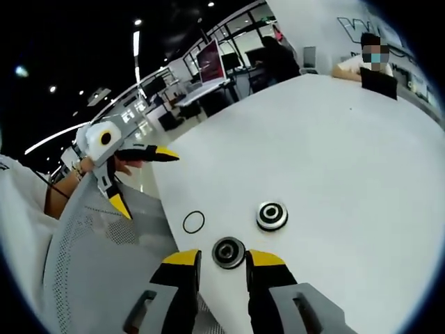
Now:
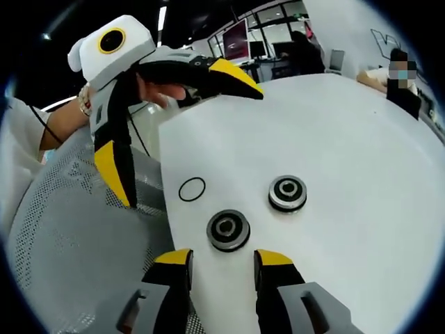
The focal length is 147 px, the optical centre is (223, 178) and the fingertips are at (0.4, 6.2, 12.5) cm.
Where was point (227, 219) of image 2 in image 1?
[226, 245]
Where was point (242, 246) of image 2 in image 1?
[241, 263]
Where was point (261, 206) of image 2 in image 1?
[252, 229]
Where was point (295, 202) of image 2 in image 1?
[278, 223]
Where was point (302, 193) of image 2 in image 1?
[282, 215]
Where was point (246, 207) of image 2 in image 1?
[240, 232]
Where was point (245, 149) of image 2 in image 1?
[232, 179]
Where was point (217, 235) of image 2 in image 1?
[220, 258]
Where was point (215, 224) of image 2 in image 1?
[217, 250]
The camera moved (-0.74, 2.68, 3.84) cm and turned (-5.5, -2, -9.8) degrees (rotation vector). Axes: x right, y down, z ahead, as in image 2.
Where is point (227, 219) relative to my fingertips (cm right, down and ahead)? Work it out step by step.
Same point in image 1: (226, 245)
Lens distortion: too large to triangulate
Depth by eye ≈ 14.0 cm
Right of the camera = (x - centre x) · depth / focal length = (227 - 223) · 14.0 / 147 = 0.4 cm
Down from the camera = (y - centre y) · depth / focal length = (219 - 178) · 14.0 / 147 = 3.9 cm
From the fingertips = (right, down, depth) - fingertips = (0.4, 3.9, 14.0) - (0.4, 6.2, 12.5) = (0.0, -2.3, 1.5) cm
Between the fingers? no
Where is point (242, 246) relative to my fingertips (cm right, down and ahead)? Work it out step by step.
Same point in image 1: (241, 263)
Lens distortion: significant, but it mostly cancels in the depth
Corrected for the turn = (241, 263) rotated by (5.5, 2, 9.8) degrees = (232, 248)
Parallax in x = 232 - 242 = -10 px
Pixels from centre = 232 - 223 = 9 px
Depth = (focal length · move right - pixels from centre · move ahead) / parallax = (147 · (-0.74) - 9 · 3.84) / (-10) = (-108.78 - 34.56) / (-10) = -143.34 / (-10) = 14.3 cm
Right of the camera ≈ 2.0 cm
Down from the camera ≈ 7.2 cm
From the fingertips = (right, down, depth) - fingertips = (2.0, 7.2, 14.3) - (0.4, 6.2, 12.5) = (1.6, 1.0, 1.8) cm
Between the fingers? no
